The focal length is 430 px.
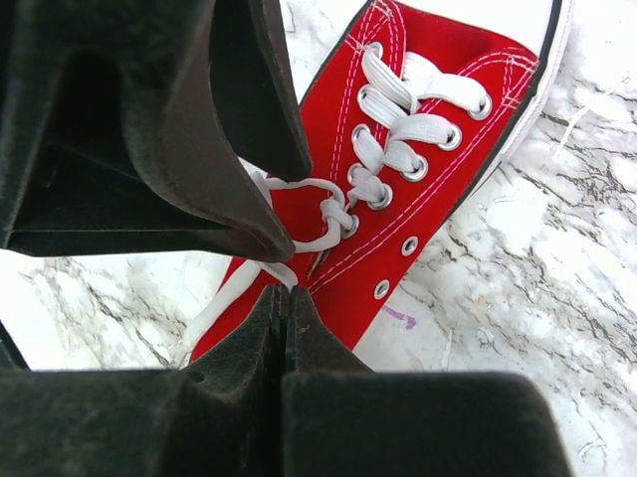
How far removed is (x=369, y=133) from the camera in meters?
0.173

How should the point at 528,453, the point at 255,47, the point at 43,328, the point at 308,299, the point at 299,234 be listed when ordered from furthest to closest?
1. the point at 43,328
2. the point at 299,234
3. the point at 308,299
4. the point at 255,47
5. the point at 528,453

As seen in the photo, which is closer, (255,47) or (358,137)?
(255,47)

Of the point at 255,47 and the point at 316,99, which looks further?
the point at 316,99

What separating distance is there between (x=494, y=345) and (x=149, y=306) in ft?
0.581

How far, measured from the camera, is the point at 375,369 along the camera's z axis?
0.666 ft

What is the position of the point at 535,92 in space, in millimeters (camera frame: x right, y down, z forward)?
(80, -54, 160)

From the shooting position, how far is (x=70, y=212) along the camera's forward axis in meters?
0.093

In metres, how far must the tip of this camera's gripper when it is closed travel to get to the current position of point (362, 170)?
0.057

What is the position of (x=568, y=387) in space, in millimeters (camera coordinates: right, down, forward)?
(105, 62, 182)

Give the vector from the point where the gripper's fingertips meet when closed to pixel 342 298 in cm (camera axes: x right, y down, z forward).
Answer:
(1.8, 0.2, 0.6)

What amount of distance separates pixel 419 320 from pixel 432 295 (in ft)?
0.042

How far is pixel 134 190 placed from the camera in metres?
0.101

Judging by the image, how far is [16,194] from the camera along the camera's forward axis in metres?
0.070

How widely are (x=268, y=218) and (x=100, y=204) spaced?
0.040m

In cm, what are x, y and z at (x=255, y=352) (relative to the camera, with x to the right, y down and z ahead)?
(-1.3, 2.3, 8.7)

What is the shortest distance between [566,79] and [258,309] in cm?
16.8

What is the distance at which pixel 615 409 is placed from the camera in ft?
0.581

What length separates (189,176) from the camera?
0.076m

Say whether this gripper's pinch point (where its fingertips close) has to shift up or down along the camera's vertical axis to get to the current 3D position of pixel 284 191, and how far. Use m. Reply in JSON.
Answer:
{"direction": "up", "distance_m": 0.038}

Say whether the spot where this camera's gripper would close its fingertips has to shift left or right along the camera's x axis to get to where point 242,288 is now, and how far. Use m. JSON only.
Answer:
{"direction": "left", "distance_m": 0.021}

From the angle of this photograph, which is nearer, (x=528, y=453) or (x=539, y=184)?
(x=528, y=453)

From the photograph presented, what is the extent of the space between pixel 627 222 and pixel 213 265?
0.191m

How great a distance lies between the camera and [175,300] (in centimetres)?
23.3

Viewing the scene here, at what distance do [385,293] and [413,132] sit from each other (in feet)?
0.198

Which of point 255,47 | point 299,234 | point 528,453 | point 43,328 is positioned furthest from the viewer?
point 43,328

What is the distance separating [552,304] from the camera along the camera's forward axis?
0.185 meters
